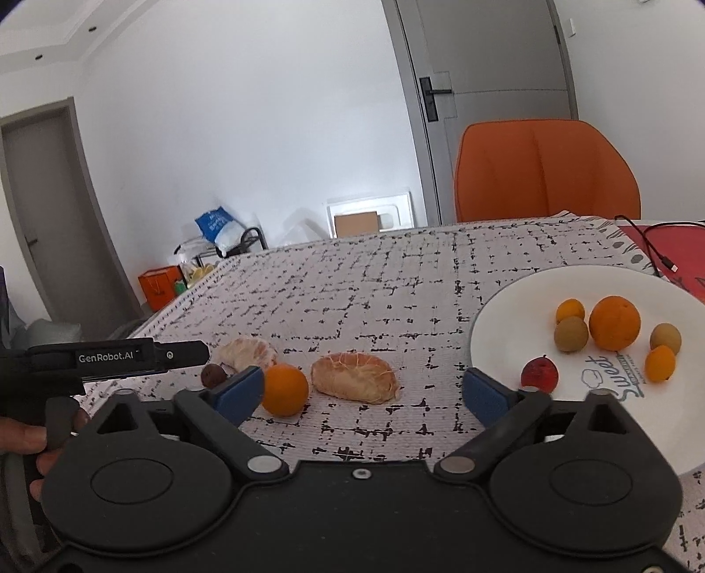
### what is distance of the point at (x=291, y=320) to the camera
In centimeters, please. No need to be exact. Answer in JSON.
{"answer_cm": 33}

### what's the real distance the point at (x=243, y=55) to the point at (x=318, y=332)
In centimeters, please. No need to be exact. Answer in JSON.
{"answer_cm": 189}

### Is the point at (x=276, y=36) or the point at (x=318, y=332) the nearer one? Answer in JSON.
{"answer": "point at (x=318, y=332)"}

